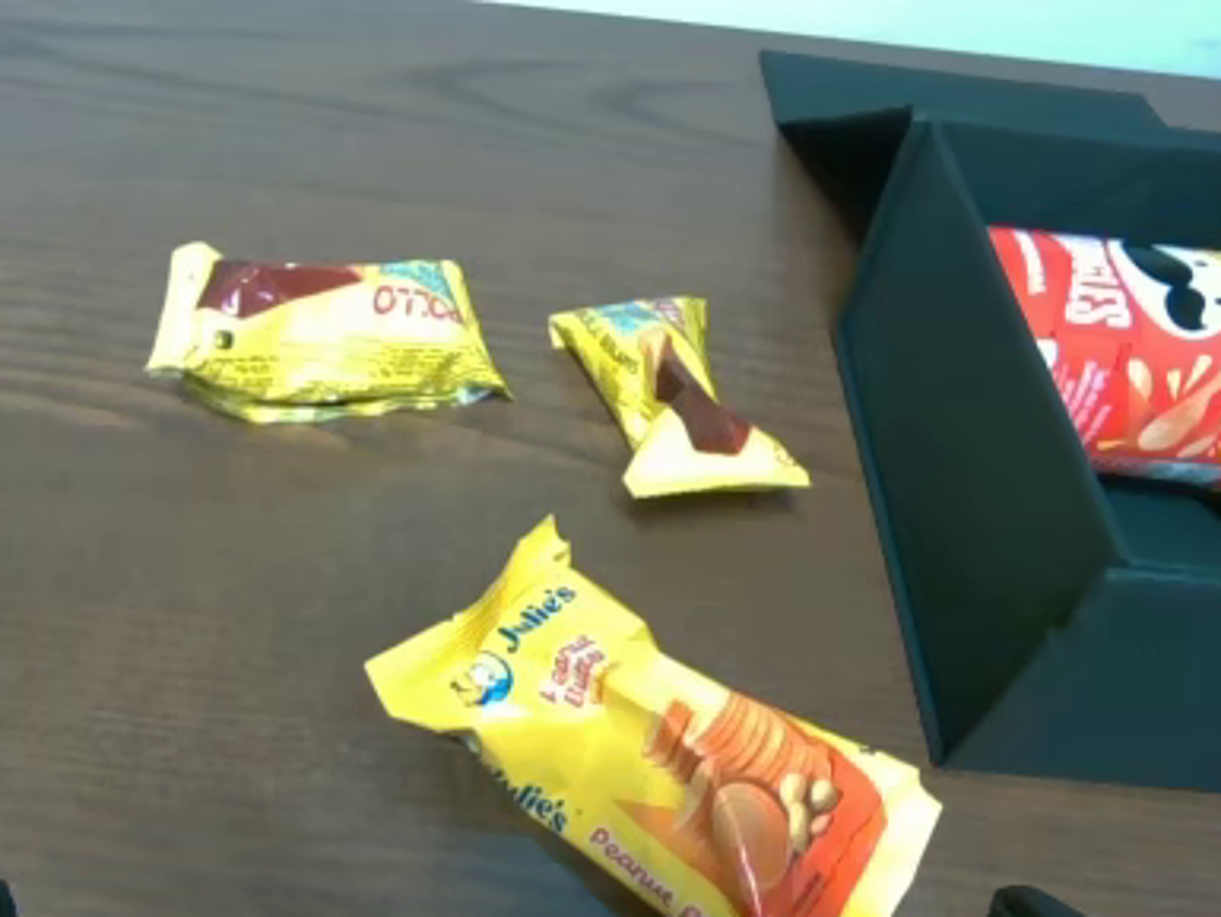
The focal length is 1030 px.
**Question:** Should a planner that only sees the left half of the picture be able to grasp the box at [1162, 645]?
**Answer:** no

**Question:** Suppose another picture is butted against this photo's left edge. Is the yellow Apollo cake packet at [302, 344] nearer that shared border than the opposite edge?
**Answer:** yes

